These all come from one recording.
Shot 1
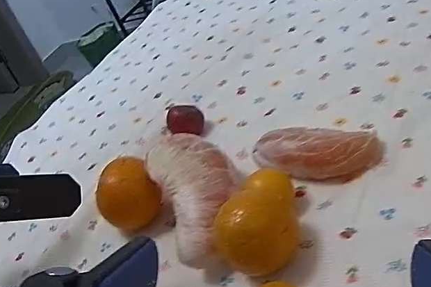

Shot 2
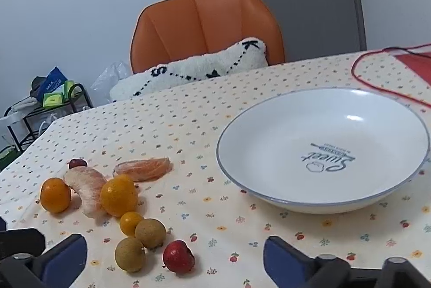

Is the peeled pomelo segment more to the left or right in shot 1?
right
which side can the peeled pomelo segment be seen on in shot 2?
left
